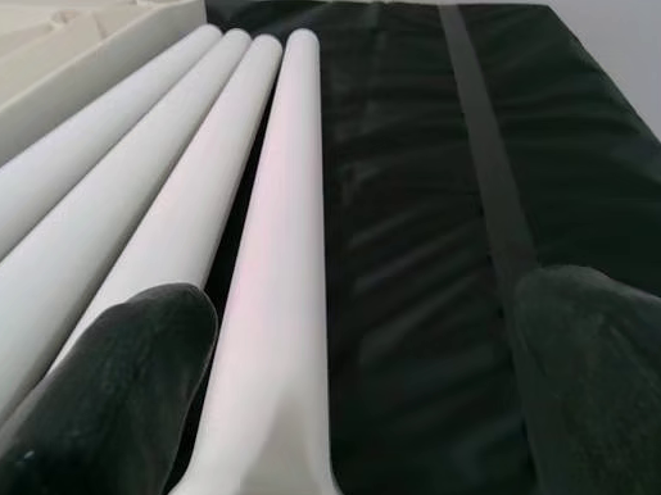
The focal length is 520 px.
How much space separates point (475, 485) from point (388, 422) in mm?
31

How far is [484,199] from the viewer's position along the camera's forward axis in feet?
0.826

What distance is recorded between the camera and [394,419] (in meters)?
0.165

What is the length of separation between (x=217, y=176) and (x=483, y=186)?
13.1cm

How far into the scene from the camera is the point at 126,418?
0.207 feet

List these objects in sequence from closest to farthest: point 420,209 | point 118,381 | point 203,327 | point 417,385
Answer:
point 118,381, point 203,327, point 417,385, point 420,209

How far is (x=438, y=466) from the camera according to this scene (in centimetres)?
15.3

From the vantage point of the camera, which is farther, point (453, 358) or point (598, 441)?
point (453, 358)

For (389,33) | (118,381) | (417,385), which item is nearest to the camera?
(118,381)

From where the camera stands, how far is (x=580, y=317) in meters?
0.076

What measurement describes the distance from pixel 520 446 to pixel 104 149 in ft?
0.647

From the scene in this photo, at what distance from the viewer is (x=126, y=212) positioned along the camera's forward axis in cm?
19.0

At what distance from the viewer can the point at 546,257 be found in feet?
0.705

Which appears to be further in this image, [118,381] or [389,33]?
[389,33]

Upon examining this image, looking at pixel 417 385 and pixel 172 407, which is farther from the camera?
pixel 417 385

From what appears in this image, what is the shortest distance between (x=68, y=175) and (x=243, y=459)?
141mm

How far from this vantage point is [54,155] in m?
0.205

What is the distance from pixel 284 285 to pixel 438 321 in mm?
64

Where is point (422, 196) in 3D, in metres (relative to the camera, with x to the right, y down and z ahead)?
(0.045, -0.025, 0.257)

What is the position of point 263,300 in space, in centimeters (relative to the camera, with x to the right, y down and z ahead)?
(-2.1, 1.7, 16.6)

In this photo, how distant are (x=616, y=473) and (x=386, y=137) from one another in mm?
253

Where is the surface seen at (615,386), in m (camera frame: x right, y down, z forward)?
(0.037, 0.018, 0.068)

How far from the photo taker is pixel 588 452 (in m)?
0.072
